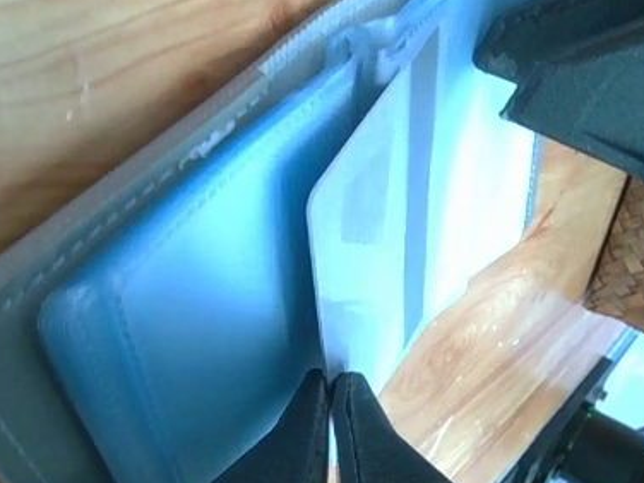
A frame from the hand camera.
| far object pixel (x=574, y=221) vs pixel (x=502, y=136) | Pixel (x=574, y=221) |
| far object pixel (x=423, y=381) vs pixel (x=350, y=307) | Pixel (x=423, y=381) |
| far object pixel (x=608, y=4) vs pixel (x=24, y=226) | Pixel (x=608, y=4) |
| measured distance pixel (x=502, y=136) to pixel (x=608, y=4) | 42 mm |
